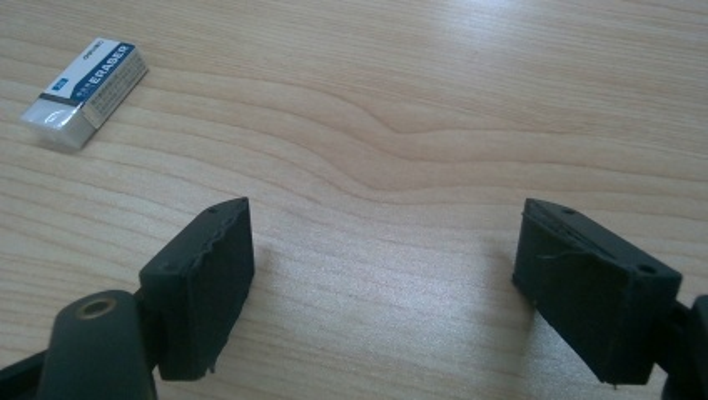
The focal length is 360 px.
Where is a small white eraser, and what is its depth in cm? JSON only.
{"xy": [79, 99], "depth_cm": 12.2}
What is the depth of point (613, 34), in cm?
15.4
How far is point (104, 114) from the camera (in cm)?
13.0
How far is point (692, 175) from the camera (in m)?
0.120
